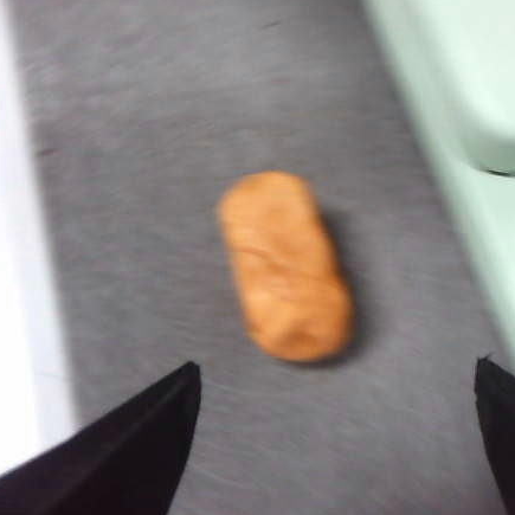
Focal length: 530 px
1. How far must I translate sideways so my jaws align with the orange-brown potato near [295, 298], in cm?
2 cm left
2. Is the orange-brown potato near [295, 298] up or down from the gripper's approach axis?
down
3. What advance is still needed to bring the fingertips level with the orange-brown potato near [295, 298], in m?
0.12 m
